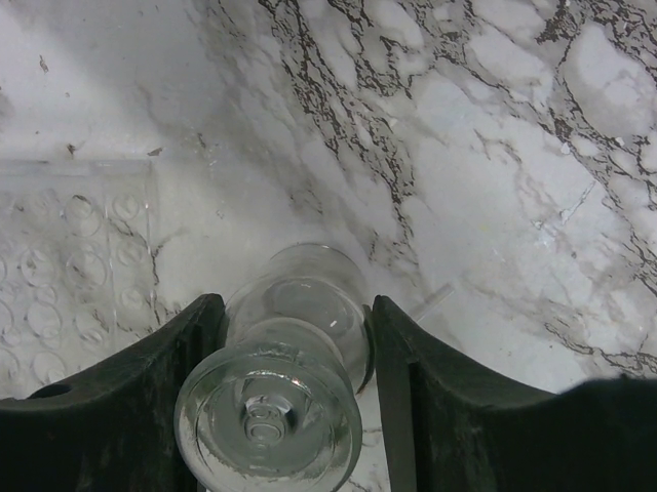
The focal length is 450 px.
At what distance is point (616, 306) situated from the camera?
0.17 metres

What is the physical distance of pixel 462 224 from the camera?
16.5cm

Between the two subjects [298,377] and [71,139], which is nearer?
[298,377]

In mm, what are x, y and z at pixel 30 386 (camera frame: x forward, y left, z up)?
(196, 136, -64)

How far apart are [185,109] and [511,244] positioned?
13.2 cm

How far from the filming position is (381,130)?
0.16 meters

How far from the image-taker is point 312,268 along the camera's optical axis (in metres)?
0.16

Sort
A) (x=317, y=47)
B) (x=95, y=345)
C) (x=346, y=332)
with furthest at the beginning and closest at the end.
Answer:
(x=95, y=345)
(x=317, y=47)
(x=346, y=332)

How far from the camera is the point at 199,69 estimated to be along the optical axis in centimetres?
16.3

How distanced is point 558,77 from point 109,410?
16.4cm

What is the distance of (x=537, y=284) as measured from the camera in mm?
167

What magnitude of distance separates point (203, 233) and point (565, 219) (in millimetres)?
135

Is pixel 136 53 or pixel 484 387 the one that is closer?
pixel 484 387

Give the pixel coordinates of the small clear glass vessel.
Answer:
(280, 358)

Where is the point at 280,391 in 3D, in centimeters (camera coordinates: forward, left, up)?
(9.3, 1.0, -3.0)

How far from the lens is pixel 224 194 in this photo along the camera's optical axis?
0.562 ft

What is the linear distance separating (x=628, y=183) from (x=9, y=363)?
0.863 ft

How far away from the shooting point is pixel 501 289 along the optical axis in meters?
0.17

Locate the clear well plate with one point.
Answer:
(31,277)
